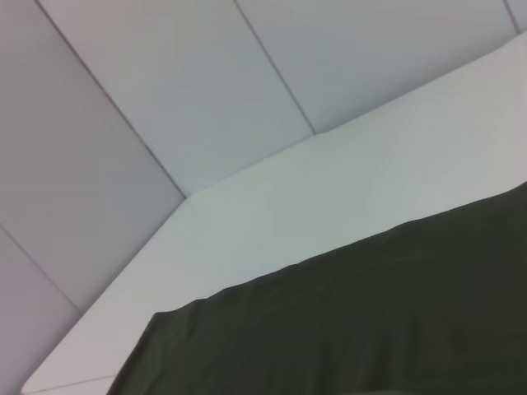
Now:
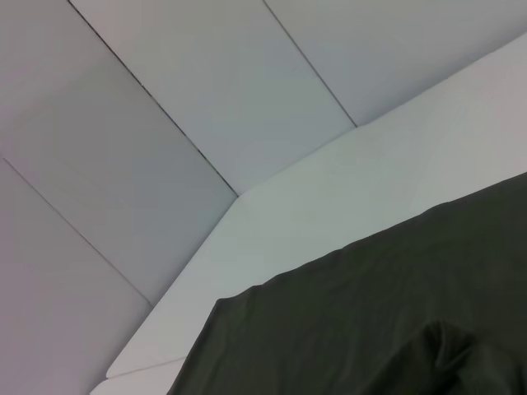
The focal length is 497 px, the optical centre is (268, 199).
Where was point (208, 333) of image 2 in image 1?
[142, 351]
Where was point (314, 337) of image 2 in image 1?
[265, 365]
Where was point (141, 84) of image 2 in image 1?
[86, 70]
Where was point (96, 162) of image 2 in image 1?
[28, 151]
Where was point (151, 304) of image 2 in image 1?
[81, 311]
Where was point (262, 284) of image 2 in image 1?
[207, 298]
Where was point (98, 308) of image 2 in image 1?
[18, 314]
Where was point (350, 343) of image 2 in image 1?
[307, 376]
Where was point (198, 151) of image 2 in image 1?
[145, 147]
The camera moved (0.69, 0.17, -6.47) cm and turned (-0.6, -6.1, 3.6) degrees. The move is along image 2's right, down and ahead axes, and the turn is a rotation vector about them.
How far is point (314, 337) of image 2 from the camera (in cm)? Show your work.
In image 1: (265, 365)
Lens distortion: small
Without the rotation = (265, 365) rotated by (0.6, 6.1, -3.6) degrees = (328, 358)
Parallax in y = 358 - 337 = 21 px
Pixels from centre = 358 - 199 = 159 px
Depth = (focal length · move down - pixels from centre · move ahead) / parallax = (497 · 0.17 - 159 · (-6.47)) / 21 = (84.49 - (-1028.73)) / 21 = 1113.22 / 21 = 53.0 cm
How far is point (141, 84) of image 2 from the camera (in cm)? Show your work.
In image 1: (86, 70)
Lens distortion: small
Without the rotation = (86, 70) rotated by (0.6, 6.1, -3.6) degrees = (136, 79)
Parallax in x = 136 - 141 = -5 px, too small to triangulate
Depth ≈ 125.9 cm
